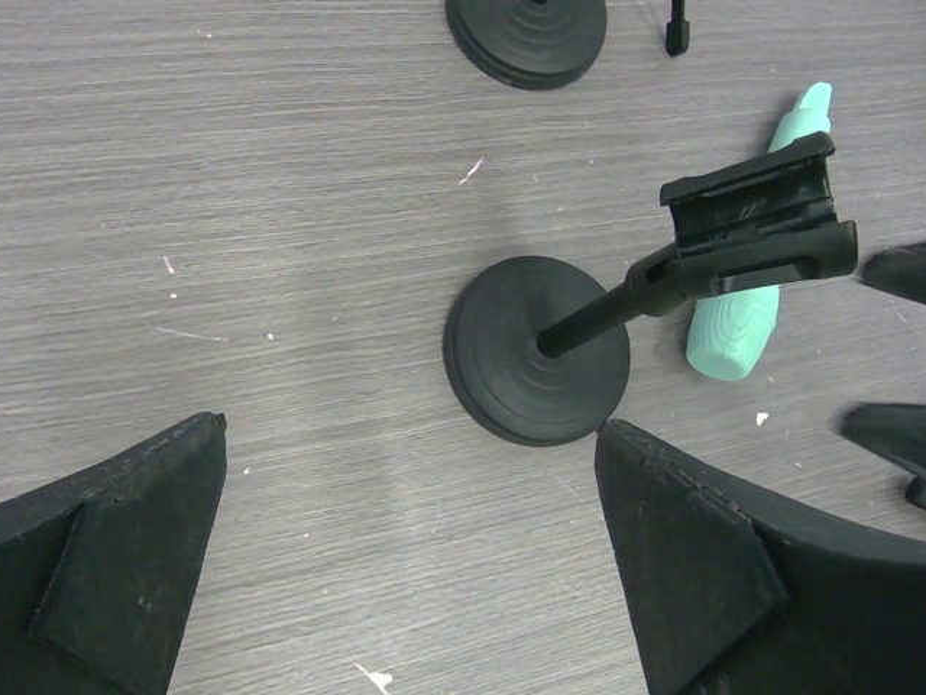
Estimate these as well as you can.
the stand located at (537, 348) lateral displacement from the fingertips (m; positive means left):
-0.069
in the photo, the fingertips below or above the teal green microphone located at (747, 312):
below
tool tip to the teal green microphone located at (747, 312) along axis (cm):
16.4
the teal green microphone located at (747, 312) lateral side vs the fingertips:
right
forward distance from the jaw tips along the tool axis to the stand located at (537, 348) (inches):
5.7
